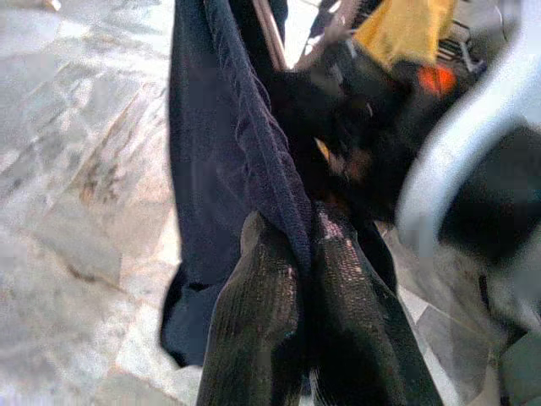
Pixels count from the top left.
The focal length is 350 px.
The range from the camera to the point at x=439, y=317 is 112.4 cm.
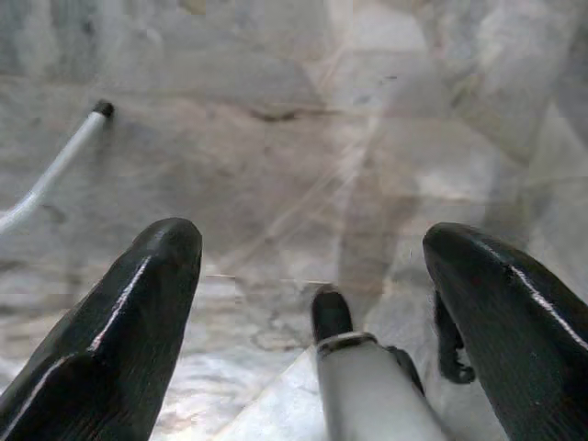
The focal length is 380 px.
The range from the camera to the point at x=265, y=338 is 63.7 cm.
